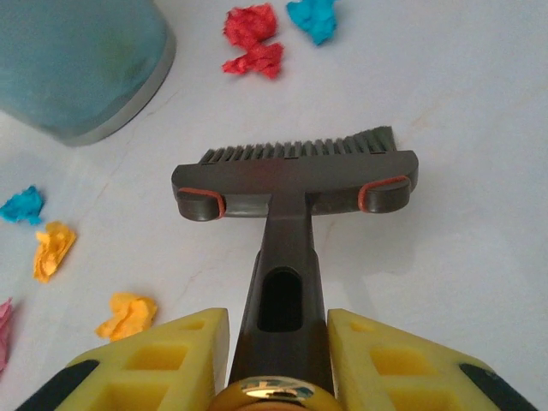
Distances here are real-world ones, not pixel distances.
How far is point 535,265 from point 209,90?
31.7 centimetres

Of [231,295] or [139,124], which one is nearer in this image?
[231,295]

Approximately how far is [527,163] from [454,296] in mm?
97

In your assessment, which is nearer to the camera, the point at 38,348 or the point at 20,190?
the point at 38,348

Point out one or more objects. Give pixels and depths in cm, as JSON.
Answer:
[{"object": "dark brush", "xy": [295, 175], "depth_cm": 17.9}, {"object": "red scrap", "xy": [251, 38], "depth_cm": 33.7}]

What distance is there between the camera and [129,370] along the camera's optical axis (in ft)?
0.203

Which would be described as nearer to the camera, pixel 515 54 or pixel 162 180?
pixel 515 54

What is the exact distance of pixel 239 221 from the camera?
27.6 centimetres

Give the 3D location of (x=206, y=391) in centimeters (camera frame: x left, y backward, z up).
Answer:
(1.3, -6.8, -3.8)

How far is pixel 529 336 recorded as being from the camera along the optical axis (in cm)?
17.6

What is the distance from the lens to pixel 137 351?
69 mm

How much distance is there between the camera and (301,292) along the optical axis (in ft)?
0.313

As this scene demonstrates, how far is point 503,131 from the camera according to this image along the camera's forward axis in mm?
224

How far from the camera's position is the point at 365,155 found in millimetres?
187

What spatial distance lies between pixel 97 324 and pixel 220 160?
19.2 cm

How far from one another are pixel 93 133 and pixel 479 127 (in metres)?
0.383

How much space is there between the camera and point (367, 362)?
0.064 m

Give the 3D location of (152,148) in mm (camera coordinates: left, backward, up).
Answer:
(126, -355, 60)
